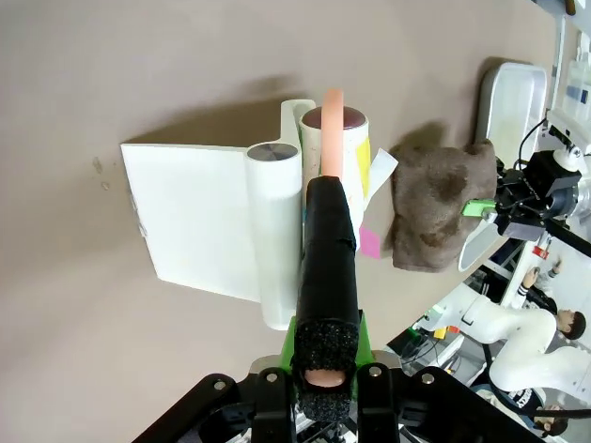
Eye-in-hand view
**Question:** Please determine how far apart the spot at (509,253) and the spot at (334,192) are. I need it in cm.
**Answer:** 232.5 centimetres.

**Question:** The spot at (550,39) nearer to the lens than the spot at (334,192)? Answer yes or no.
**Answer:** No.

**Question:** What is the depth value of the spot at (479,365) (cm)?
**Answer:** 201.4 centimetres.

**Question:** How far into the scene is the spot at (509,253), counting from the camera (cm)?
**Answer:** 197.7 centimetres.

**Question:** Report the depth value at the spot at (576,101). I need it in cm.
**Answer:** 127.1 centimetres.

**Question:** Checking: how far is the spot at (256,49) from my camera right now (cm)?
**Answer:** 20.6 centimetres.

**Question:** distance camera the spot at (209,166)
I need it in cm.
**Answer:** 16.8 centimetres.

